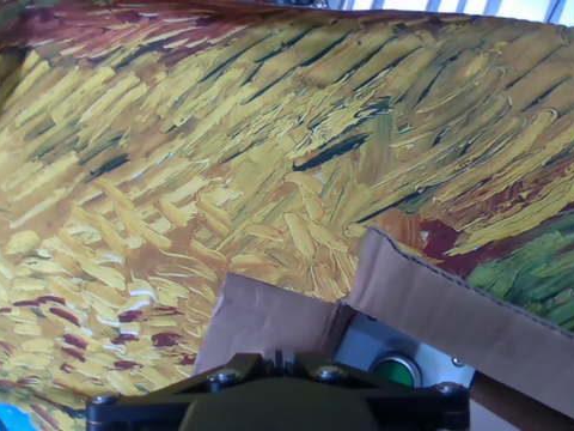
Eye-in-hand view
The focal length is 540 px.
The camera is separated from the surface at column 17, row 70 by 50 cm.
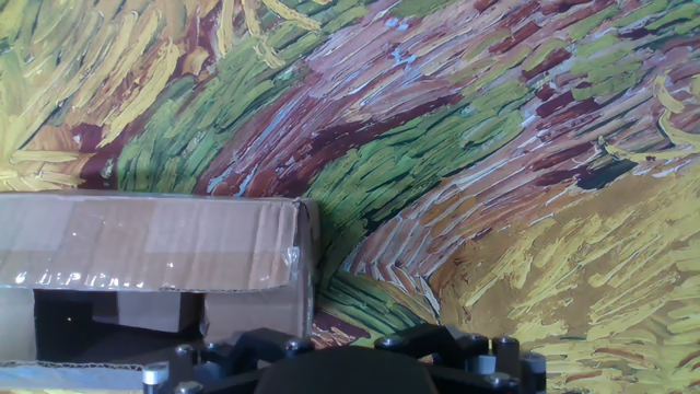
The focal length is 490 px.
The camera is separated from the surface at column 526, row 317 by 43 cm.
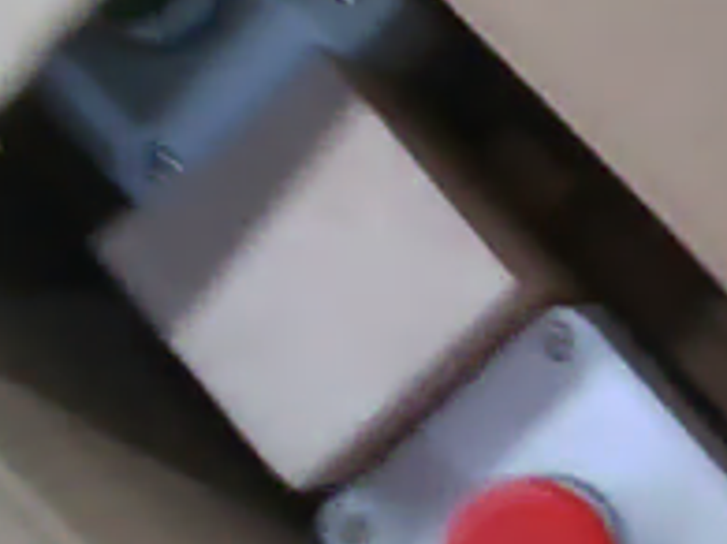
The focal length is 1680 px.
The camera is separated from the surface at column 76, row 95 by 34 cm.
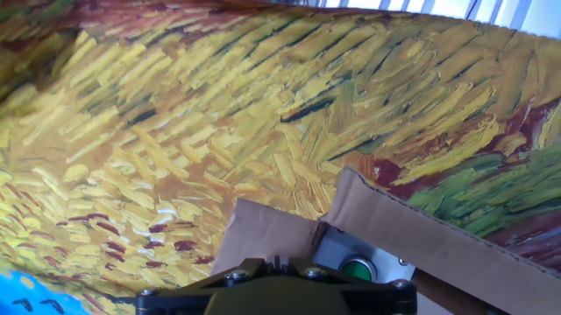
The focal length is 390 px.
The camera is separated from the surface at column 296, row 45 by 41 cm.
